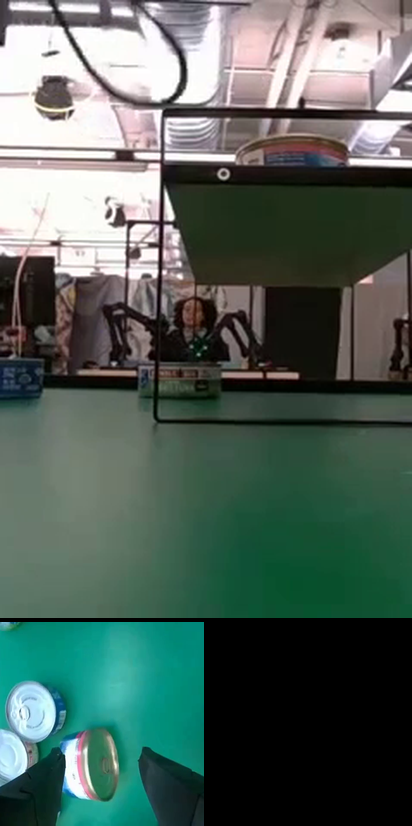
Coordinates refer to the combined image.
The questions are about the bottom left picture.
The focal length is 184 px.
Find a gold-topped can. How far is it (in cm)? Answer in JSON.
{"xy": [94, 764], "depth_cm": 19.2}
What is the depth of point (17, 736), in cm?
27.8
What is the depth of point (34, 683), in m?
0.250
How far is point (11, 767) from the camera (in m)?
0.288
